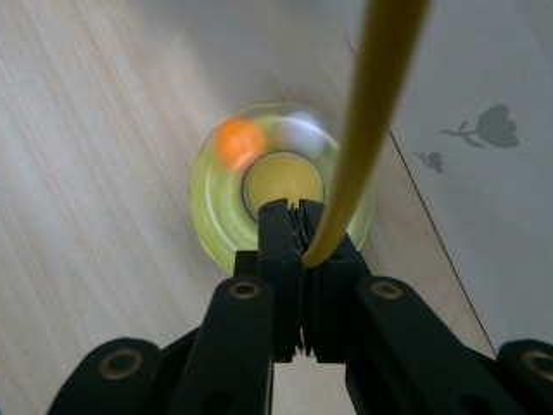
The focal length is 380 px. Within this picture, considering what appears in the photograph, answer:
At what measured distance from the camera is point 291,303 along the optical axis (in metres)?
0.084

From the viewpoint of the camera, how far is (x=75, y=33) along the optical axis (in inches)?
8.19

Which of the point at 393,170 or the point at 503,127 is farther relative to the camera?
the point at 393,170

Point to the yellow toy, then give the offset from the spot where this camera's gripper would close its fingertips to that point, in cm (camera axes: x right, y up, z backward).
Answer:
[218, 203], offset (-3.0, 0.8, -5.8)

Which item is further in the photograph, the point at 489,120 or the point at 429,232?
the point at 429,232

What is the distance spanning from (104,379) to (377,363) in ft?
0.141

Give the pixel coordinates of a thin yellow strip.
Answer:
(365, 111)

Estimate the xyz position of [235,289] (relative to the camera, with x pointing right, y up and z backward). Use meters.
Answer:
(-0.008, -0.017, -0.077)

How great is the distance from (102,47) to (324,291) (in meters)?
0.202

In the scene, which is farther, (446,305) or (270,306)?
(446,305)

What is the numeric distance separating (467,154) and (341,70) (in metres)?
0.095

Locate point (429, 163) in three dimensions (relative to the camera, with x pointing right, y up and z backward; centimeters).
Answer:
(8.3, 2.4, -20.8)

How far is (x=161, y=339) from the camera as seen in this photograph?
208mm

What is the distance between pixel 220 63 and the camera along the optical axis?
0.221m

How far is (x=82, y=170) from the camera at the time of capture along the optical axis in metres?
0.205

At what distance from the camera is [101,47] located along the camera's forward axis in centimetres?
21.0

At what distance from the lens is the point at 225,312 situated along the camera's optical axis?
0.068m

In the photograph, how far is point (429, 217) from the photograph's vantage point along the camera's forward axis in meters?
0.237

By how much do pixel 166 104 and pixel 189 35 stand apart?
4.4cm
